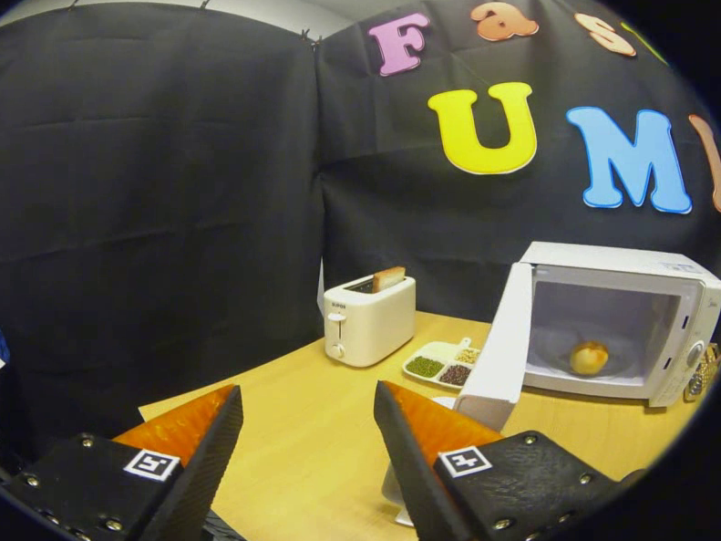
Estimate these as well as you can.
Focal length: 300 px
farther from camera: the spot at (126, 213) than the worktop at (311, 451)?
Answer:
Yes.
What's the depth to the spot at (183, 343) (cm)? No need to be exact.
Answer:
Approx. 66 centimetres.
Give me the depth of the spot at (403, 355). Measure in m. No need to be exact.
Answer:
Approx. 0.59 metres.
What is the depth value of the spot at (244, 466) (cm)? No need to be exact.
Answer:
Approx. 27 centimetres.
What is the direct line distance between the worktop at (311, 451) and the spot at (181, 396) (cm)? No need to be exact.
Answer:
Approx. 26 centimetres.
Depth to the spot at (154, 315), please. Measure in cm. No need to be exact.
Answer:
Approx. 60 centimetres.
